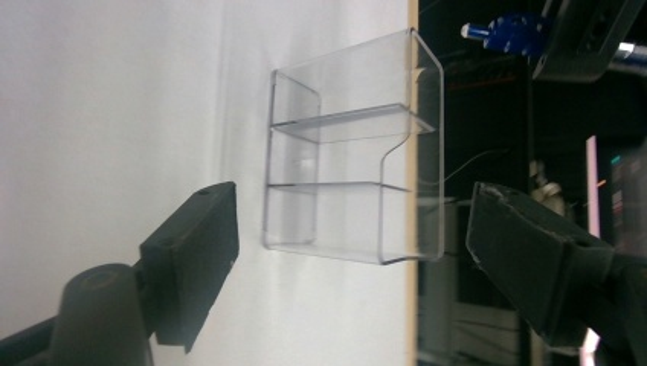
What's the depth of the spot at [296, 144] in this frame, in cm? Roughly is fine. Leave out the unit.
21
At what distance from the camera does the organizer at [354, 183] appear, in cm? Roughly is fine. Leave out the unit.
18
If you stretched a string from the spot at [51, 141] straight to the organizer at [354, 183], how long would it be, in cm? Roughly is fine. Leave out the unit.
14
